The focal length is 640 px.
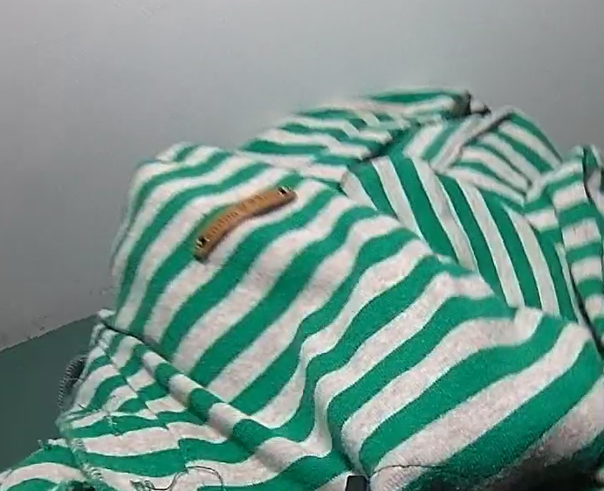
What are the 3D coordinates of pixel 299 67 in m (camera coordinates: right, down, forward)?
(-0.003, -0.111, 0.396)

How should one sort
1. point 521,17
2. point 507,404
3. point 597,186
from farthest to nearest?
point 521,17, point 597,186, point 507,404

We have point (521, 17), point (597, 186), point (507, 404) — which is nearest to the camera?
point (507, 404)

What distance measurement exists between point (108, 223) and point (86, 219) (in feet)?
0.050

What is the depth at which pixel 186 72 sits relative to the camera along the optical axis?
0.388 m

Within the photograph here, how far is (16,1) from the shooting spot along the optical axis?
13.81 inches

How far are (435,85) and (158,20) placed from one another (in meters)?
0.180

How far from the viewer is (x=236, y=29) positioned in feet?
1.248

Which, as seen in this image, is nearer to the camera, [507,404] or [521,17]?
[507,404]

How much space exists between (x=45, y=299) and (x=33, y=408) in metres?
0.095

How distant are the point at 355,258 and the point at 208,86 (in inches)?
9.42

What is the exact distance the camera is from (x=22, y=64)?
0.369m

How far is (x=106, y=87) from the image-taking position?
0.385 meters

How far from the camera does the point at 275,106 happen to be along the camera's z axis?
40.5 cm

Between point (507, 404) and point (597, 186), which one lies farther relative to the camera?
point (597, 186)

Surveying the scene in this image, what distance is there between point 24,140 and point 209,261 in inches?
9.72

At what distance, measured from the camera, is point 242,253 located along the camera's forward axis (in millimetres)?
205

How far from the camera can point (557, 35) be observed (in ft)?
1.314

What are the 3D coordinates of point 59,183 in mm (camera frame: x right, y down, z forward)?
(-160, -44, 407)

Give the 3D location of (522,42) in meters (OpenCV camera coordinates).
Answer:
(0.142, -0.139, 0.401)

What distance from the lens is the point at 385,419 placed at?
0.502 feet

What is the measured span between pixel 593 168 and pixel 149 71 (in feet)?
0.854
